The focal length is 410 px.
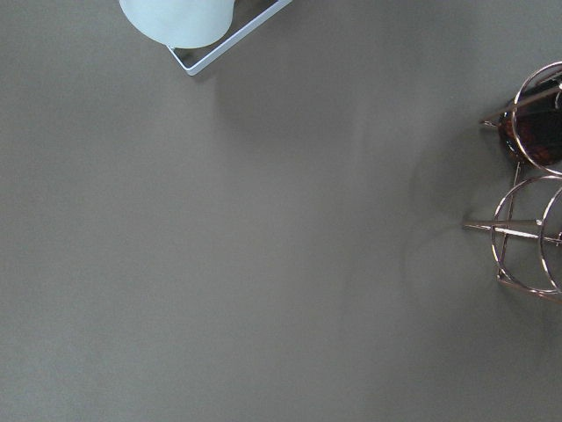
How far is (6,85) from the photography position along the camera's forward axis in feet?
1.157

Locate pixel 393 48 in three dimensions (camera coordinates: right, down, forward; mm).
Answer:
(98, -143, 355)

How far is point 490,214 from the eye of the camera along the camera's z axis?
1.168 ft

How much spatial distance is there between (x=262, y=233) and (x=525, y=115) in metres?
0.238

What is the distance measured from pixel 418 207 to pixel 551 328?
0.159 m

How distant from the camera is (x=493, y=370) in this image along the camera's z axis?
1.171 feet

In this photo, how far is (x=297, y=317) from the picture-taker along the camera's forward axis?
0.356 m

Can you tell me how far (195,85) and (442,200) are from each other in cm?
23.6

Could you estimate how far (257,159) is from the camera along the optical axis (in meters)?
0.354

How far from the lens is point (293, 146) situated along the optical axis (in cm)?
35.4

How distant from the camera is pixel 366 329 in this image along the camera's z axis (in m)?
0.356

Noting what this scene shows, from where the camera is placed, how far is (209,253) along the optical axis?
0.355 meters

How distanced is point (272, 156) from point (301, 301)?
0.422ft

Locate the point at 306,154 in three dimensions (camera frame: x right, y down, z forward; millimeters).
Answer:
(22, -51, 354)

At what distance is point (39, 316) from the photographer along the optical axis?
354 mm

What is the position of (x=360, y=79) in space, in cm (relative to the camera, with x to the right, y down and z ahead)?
(6.9, -11.6, 35.5)

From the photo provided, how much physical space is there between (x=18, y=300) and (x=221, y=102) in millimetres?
247

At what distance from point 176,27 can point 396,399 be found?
34.1 centimetres
